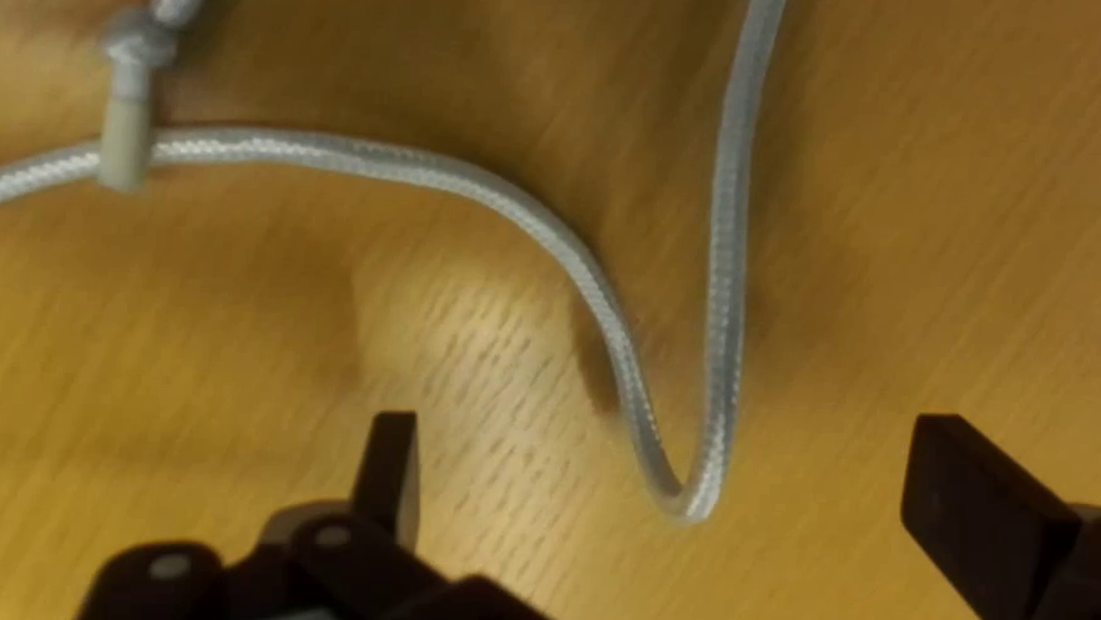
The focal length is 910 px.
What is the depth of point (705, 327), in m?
0.198
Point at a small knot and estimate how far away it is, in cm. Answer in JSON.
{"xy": [137, 41], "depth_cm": 15.6}
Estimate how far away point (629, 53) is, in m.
0.176
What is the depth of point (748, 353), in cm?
20.2
